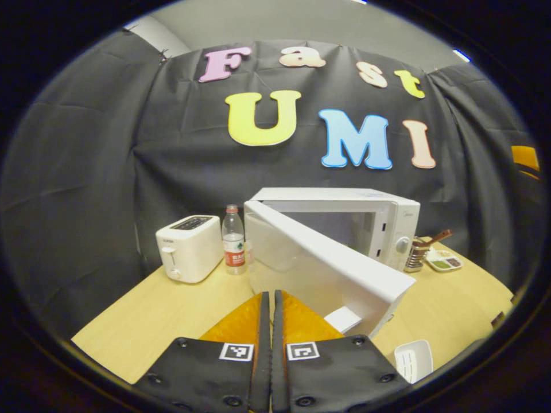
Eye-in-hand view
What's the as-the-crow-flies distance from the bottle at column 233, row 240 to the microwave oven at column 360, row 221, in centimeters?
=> About 37.6 cm.
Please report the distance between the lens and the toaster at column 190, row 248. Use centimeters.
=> About 43.3 cm.
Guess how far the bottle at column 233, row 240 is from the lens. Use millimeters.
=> About 519 mm.
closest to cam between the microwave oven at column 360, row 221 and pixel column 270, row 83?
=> The microwave oven at column 360, row 221.
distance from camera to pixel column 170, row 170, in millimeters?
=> About 717 mm.
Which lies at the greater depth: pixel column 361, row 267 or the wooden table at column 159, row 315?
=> The wooden table at column 159, row 315.
